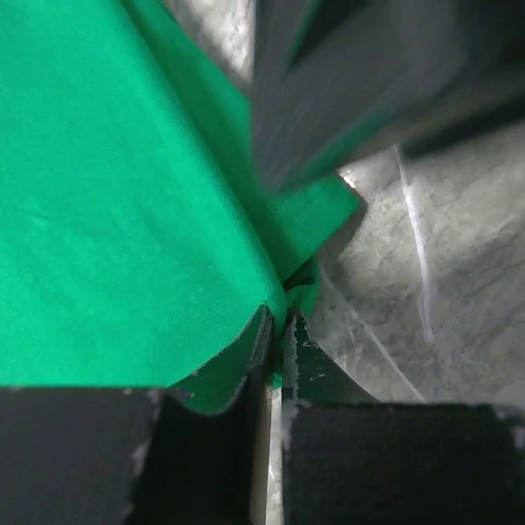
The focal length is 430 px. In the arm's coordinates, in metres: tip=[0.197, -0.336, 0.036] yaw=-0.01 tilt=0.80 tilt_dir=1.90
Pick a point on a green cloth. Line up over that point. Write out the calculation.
Green cloth: pixel (120, 244)
Spot straight below the gripper: (305, 303)
Gap right in the image ≈ -0.075 m
Gap up in the image ≈ 0.022 m
Image right, in the arm's axes = (cos(yaw), sin(yaw)) = (cos(-0.01), sin(-0.01)) = (1.000, -0.010)
Image up, in the arm's axes = (-sin(yaw), cos(yaw)) = (0.010, 1.000)
Move = gap right × image right + gap up × image up = -0.075 × (1.000, -0.010) + 0.022 × (0.010, 1.000) = (-0.075, 0.023) m
New position = tip + move = (0.197, -0.336) + (-0.075, 0.023) = (0.122, -0.313) m
Distance to move = √((-0.075)² + 0.023²) = 0.078 m
Lined up before the move (within 0.02 m)? 0.078 ≥ 0.02, so no
